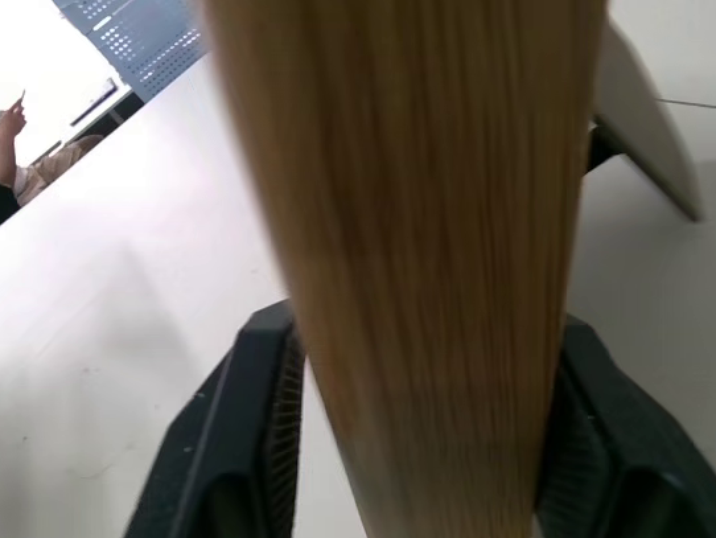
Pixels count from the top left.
Q: what depth is the spot at (46, 424) at
Tell me briefly.
A: 27.6 centimeters, roughly.
Q: Is the spot at (99, 451) located more distant from the camera compared to the spot at (468, 421)?
A: Yes.
Q: Estimate the true distance between the spot at (1, 501) and the spot at (465, 524). Tell me briefly.
A: Approximately 26.4 centimeters.
Q: Depth comparison between the spot at (465, 524) and the spot at (25, 529): which is farther? Answer in a sentence.
A: The spot at (25, 529) lies farther out.
